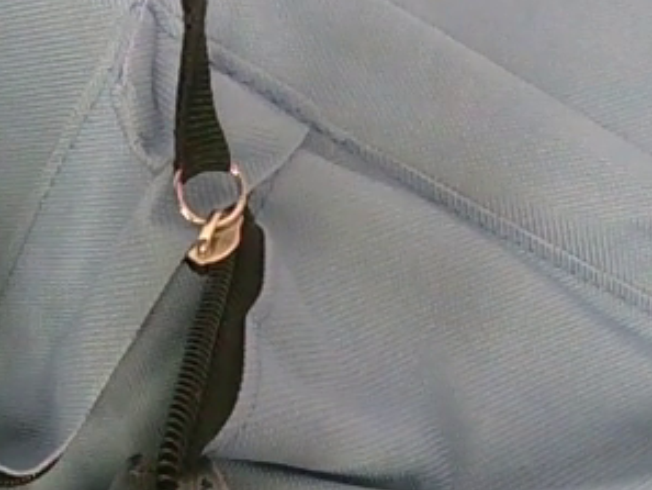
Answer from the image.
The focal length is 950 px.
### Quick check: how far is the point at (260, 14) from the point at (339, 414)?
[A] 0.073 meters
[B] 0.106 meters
B

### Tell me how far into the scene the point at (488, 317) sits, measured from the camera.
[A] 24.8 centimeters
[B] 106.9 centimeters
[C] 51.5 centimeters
A

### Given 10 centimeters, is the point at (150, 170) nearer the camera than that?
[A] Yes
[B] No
B

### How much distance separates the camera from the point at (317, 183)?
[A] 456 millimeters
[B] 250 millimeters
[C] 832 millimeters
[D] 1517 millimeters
B

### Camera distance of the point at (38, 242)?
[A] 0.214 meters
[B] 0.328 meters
A

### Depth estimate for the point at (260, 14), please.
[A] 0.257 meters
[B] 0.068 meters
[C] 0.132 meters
A

